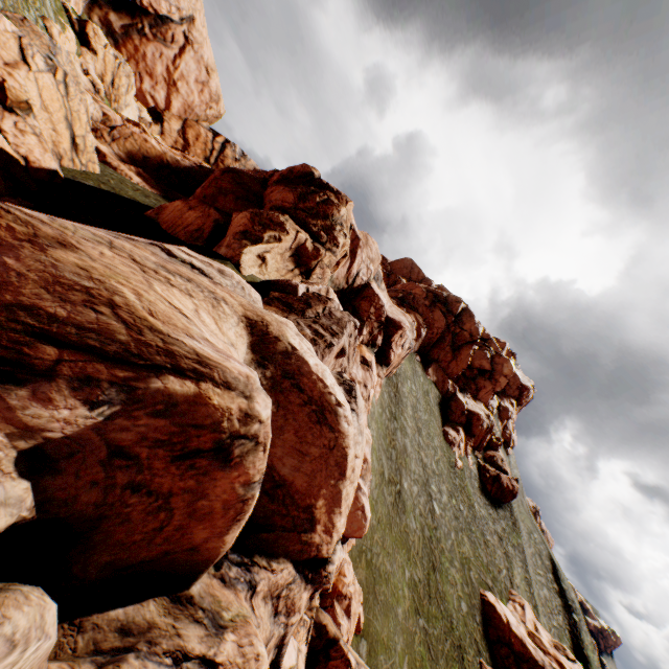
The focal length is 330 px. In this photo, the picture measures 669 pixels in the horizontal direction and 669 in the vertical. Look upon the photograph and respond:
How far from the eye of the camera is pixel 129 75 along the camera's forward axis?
45906mm

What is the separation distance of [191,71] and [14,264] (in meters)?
73.0

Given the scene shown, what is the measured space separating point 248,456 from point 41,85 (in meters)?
29.4

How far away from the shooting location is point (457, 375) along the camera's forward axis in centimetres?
6009

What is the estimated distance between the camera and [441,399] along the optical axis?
173 ft

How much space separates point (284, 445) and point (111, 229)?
14007mm

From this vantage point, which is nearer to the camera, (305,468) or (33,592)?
(33,592)

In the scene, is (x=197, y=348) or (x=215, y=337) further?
(x=215, y=337)

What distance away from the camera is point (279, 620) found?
5.23 metres

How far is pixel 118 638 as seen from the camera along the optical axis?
3.48 m

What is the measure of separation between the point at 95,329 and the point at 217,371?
1.26 meters

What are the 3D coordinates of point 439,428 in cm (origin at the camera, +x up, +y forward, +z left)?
(-1329, 4750, -1492)

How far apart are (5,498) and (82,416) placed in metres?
0.71

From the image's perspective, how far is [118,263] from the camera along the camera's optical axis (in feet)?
15.1

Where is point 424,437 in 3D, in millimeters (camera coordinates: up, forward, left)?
(-12611, 40969, -11074)

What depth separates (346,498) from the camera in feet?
21.0

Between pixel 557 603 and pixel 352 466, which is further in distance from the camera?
pixel 557 603

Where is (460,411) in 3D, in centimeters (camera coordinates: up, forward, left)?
(-1203, 5238, -1972)

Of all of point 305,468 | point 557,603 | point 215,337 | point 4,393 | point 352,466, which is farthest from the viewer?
point 557,603

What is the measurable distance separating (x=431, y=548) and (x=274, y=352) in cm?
3438

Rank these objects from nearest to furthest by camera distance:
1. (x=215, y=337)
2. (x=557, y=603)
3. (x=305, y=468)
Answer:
(x=215, y=337)
(x=305, y=468)
(x=557, y=603)

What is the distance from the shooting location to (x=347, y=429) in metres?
6.29

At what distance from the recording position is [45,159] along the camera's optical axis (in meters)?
20.2
